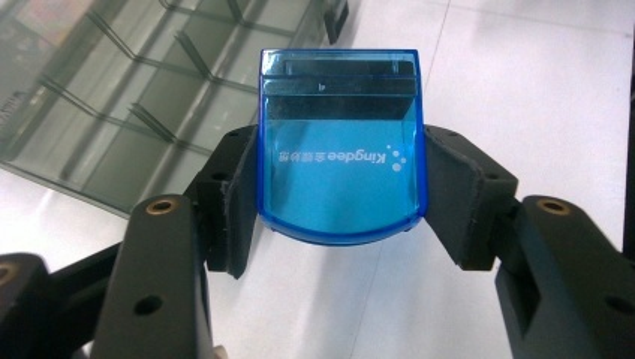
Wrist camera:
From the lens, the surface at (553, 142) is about 17.8 cm away.
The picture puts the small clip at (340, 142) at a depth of 10.1 cm.
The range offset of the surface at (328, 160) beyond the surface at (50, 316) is 3.8 cm.
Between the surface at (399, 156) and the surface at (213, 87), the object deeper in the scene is the surface at (213, 87).
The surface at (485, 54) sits 20.2 cm from the camera.
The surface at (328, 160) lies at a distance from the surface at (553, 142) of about 15.0 cm.
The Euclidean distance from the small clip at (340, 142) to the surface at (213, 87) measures 14.1 cm.
